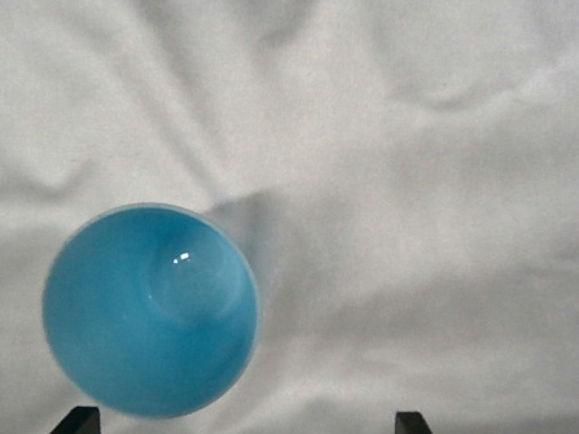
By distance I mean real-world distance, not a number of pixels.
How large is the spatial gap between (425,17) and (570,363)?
188 mm

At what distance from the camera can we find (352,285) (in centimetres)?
25.1

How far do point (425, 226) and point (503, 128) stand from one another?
2.40 inches

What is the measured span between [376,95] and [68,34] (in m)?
0.15

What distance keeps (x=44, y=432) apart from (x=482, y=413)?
0.22 metres

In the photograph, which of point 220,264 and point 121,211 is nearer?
point 121,211

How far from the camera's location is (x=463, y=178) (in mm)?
252

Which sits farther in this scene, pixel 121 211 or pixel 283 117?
pixel 283 117

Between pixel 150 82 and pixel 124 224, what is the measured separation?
77 mm

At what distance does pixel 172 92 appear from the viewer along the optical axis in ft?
0.81

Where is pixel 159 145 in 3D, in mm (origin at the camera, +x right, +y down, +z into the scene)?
(-64, -35, 249)

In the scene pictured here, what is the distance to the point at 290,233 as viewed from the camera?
251mm

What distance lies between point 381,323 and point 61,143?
18.3cm

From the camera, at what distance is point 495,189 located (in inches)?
9.92

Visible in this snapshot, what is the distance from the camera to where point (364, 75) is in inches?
9.82

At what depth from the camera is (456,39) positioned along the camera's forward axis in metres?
0.25

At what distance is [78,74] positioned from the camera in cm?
24.7

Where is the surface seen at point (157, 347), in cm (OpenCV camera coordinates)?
(-5.9, 5.8, 22.0)

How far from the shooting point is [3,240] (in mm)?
250

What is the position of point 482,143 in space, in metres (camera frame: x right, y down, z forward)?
(0.095, -0.036, 0.251)
